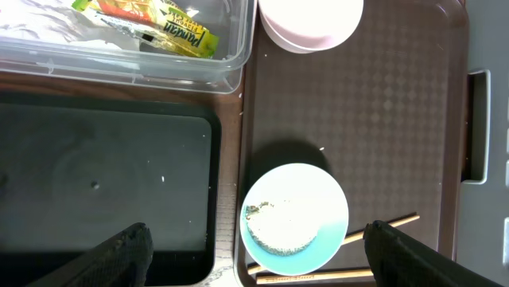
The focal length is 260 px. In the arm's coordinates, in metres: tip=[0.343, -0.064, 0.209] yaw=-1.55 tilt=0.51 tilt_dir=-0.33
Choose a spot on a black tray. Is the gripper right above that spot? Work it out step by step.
Black tray: at (92, 147)
Spot straight below the gripper: (221, 174)
Error right in the image ≈ -0.141 m
Error up in the image ≈ 0.031 m
Image right, in the arm's axes = (cos(yaw), sin(yaw)) = (cos(-1.55), sin(-1.55)) = (0.021, -1.000)
Image up, in the arm's axes = (-sin(yaw), cos(yaw)) = (1.000, 0.021)
Move = error right * image right + error up * image up = -0.141 * (0.021, -1.000) + 0.031 * (1.000, 0.021) = (0.028, 0.142) m
Goal = tip + move = (0.343, -0.064) + (0.028, 0.142) = (0.371, 0.078) m
Length of the move = sqrt(0.028^2 + 0.142^2) = 0.145 m
Lined up (within 0.02 m)? 0.145 >= 0.02, so no
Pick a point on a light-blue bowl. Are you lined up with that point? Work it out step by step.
Light-blue bowl: at (296, 179)
Spot straight below the gripper: (221, 174)
Error right in the image ≈ 0.088 m
Error up in the image ≈ -0.004 m
Image right, in the arm's axes = (cos(yaw), sin(yaw)) = (cos(-1.55), sin(-1.55)) = (0.021, -1.000)
Image up, in the arm's axes = (-sin(yaw), cos(yaw)) = (1.000, 0.021)
Move = error right * image right + error up * image up = 0.088 * (0.021, -1.000) + (-0.004) * (1.000, 0.021) = (-0.002, -0.088) m
Goal = tip + move = (0.343, -0.064) + (-0.002, -0.088) = (0.341, -0.152) m
Length of the move = sqrt((-0.002)^2 + (-0.088)^2) = 0.088 m
Lined up (within 0.02 m)? 0.088 >= 0.02, so no
